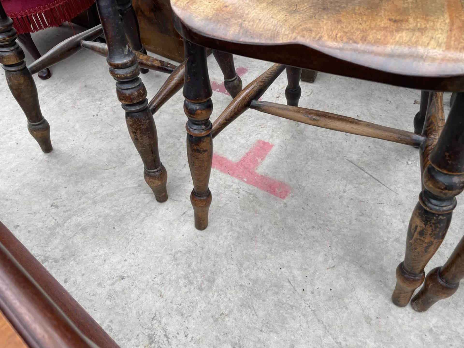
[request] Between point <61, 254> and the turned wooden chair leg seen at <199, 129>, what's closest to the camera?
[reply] The turned wooden chair leg seen at <199, 129>.
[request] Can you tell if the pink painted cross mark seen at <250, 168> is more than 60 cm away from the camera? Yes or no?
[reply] Yes.
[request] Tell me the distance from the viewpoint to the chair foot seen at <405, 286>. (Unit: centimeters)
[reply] 113 cm.
